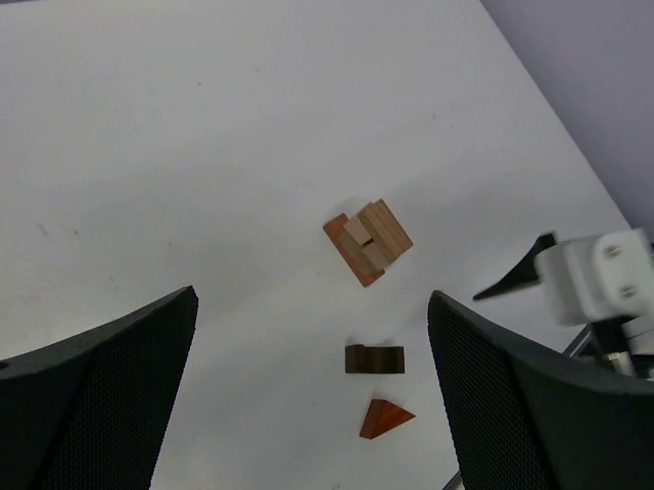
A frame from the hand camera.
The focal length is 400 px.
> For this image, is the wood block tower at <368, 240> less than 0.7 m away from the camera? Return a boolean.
true
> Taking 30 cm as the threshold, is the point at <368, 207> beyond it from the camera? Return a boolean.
true
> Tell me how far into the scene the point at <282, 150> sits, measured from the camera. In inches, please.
19.6 in
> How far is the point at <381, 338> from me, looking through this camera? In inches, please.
18.7 in
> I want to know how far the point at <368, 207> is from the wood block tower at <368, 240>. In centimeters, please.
3.7 cm
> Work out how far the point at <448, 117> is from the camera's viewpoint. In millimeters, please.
634 mm
